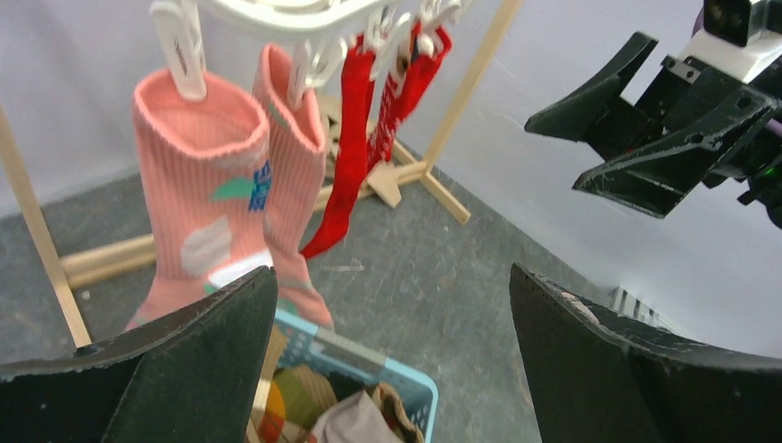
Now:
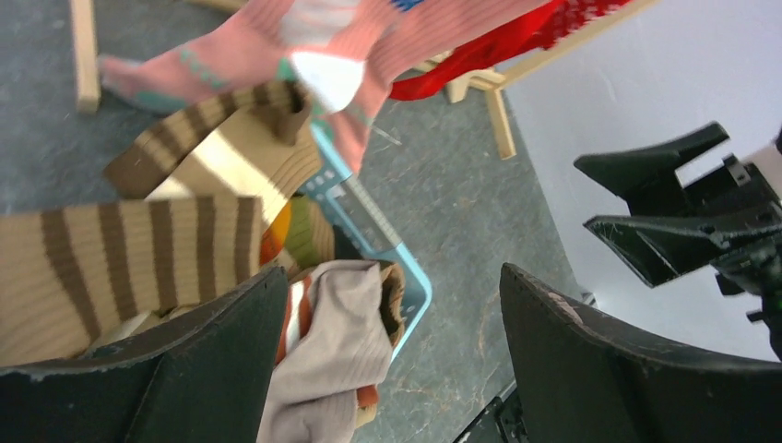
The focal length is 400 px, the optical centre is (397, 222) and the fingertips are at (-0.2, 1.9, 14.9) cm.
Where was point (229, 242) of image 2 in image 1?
out of view
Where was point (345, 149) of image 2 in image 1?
[306, 309]
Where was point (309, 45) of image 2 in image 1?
[216, 266]
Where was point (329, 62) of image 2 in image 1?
[240, 266]
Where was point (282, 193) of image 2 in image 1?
[263, 379]
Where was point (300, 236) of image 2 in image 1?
[298, 403]
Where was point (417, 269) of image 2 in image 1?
[413, 372]
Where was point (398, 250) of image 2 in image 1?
[388, 366]
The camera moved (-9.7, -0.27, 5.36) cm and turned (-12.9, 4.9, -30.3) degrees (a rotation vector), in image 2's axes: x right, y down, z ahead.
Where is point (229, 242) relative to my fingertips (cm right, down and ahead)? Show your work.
In image 1: out of view, so can't triangulate
Depth ≈ 25.7 cm
Right of the camera = (x - centre x) × depth / focal length = (229 - 397) × 25.7 / 400 = -10.8 cm
Down from the camera = (y - centre y) × depth / focal length = (242 - 222) × 25.7 / 400 = 1.3 cm
From the fingertips = (right, down, depth) - fingertips = (-10.8, 1.3, 25.7) - (-0.2, 1.9, 14.9) = (-10.6, -0.6, 10.8) cm
Is that point where the fingertips would close? no
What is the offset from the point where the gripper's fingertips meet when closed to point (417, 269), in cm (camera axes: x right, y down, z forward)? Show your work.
In image 1: (413, 372)
Lens distortion: small
Without the rotation = (413, 372) rotated by (12.9, -4.9, 30.3) degrees = (329, 260)
Disparity in x = 329 - 417 = -88 px
Pixels from centre = 329 - 397 = -68 px
Depth = (focal length × move right - pixels from centre × move ahead) / disparity = (400 × (-9.7) - (-68) × 5.36) / (-88) = (-3880 - (-364.48)) / (-88) = -3515.52 / (-88) = 39.9 cm
Right of the camera = (x - centre x) × depth / focal length = (417 - 397) × 39.9 / 400 = 2.0 cm
Down from the camera = (y - centre y) × depth / focal length = (269 - 222) × 39.9 / 400 = 4.7 cm
From the fingertips = (right, down, depth) - fingertips = (2.0, 4.7, 39.9) - (-0.2, 1.9, 14.9) = (2.2, 2.8, 25.0) cm
Is that point where the fingertips would close? no
